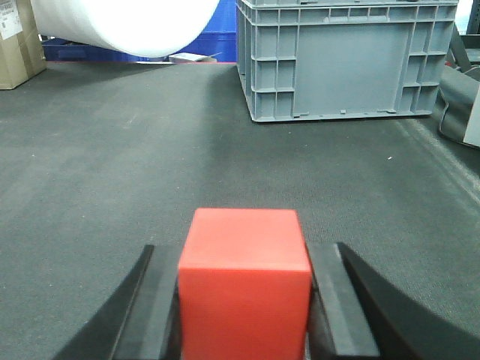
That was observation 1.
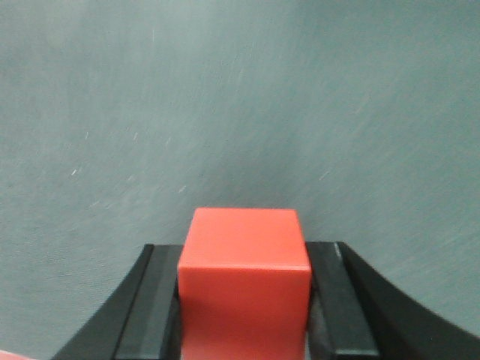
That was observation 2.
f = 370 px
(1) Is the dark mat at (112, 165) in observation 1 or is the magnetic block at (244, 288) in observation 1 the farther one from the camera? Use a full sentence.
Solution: Of the two, the dark mat at (112, 165) in observation 1 and the magnetic block at (244, 288) in observation 1, the farther is the dark mat.
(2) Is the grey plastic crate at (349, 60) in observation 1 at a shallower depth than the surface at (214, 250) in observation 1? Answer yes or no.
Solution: no
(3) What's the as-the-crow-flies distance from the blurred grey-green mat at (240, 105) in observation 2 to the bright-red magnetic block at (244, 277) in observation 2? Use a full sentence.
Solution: The Euclidean distance from the blurred grey-green mat at (240, 105) in observation 2 to the bright-red magnetic block at (244, 277) in observation 2 measures 10.0 inches.
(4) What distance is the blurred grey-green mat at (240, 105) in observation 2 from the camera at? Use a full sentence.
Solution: The distance from the camera to the blurred grey-green mat at (240, 105) in observation 2 is 13.2 inches.
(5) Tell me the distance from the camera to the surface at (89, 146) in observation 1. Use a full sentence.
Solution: The z-distance from the camera to the surface at (89, 146) in observation 1 is 27.8 inches.
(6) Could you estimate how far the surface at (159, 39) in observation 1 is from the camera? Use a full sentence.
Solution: The distance between the lens and the surface at (159, 39) in observation 1 is 47.0 inches.
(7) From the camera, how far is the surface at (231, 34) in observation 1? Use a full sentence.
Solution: Seen from the camera, the surface at (231, 34) in observation 1 lies at a depth of 60.4 inches.
